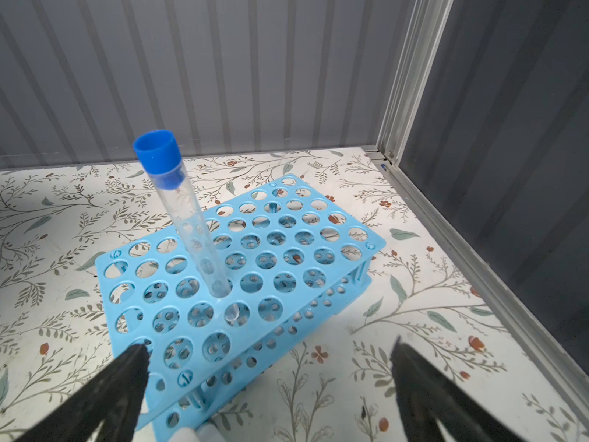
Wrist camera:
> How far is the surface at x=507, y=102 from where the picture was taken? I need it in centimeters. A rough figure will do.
The depth of the surface at x=507, y=102 is 30 centimeters.
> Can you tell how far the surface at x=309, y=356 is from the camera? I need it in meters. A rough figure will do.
From where the picture was taken, the surface at x=309, y=356 is about 0.20 meters away.
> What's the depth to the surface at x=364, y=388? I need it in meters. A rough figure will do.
In camera coordinates, the surface at x=364, y=388 has a depth of 0.19 meters.
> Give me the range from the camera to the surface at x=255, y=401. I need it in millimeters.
The z-distance from the camera to the surface at x=255, y=401 is 177 millimeters.
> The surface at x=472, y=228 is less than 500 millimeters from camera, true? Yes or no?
yes
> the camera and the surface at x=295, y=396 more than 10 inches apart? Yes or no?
no
